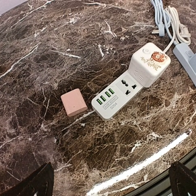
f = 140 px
> By how much, and which way, is the pink block at <74, 102> off to the side of the gripper? Use a full sentence.
Centering the tool tip on the pink block at <74, 102> calls for a sideways translation of 72 mm to the left.
> the depth at the white cube adapter at <149, 64>? Use a full sentence.
The camera is separated from the white cube adapter at <149, 64> by 224 mm.
> Relative to the gripper, how far over to the left or right is the white power strip at <115, 97>? Use a full sentence.
The lateral move that lines the hand up with the white power strip at <115, 97> is 7 mm to the right.
> how far do I still have to push forward to be even with the pink block at <74, 102>
Use a full sentence.
The axial distance from the jaws to the pink block at <74, 102> is 177 mm.
> Forward distance along the approach axis, fingertips to the white power strip at <115, 97>? Use a full sentence.
Counting only the direction the gripper points, the white power strip at <115, 97> is ahead of the jaw tips by 183 mm.
> For a straight-on approach to the white cube adapter at <149, 64>, what lateral and vertical repositioning does the gripper need first? Use a full sentence.
The in-plane displacement between the gripper axis and the white cube adapter at <149, 64> amounts to 63 mm to the right and 48 mm up.
